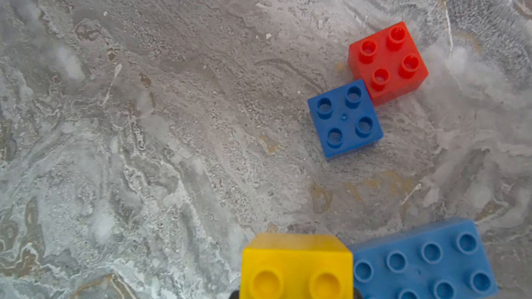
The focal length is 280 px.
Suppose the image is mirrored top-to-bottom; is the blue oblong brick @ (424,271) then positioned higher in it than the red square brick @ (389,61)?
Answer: yes
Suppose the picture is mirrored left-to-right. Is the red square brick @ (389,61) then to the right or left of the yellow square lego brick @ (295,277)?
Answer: left
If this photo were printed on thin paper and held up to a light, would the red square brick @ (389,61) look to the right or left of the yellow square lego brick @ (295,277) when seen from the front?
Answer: right
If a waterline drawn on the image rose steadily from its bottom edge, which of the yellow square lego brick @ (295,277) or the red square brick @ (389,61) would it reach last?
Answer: the red square brick
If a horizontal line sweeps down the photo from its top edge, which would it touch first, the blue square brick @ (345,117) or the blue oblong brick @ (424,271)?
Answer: the blue square brick
